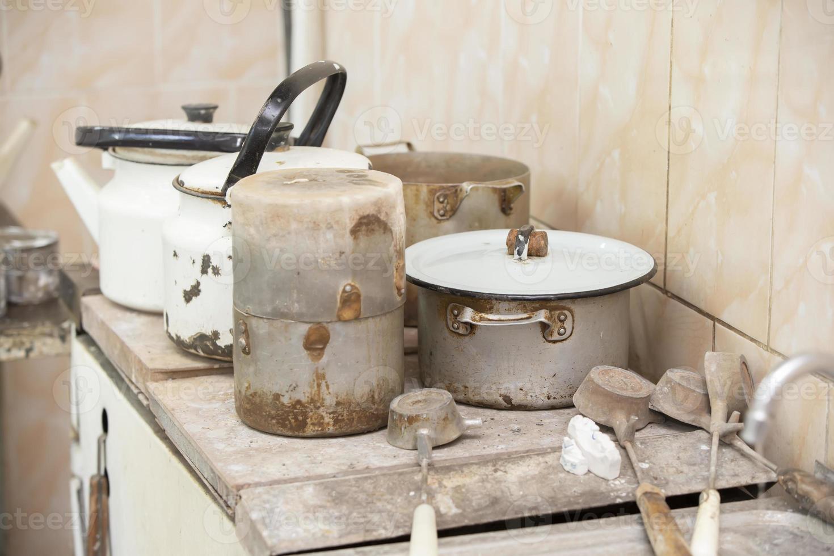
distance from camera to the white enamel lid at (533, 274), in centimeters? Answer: Somewhere near 137.9 centimeters.
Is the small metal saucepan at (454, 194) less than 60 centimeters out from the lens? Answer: No.
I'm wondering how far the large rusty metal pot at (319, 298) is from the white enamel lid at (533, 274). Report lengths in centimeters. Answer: 22.3 centimeters or so.
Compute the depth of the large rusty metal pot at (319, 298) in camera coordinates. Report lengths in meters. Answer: About 1.277 meters from the camera.
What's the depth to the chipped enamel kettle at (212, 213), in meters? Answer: I'd estimate 1.436 meters.
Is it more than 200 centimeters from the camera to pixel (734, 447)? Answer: No.
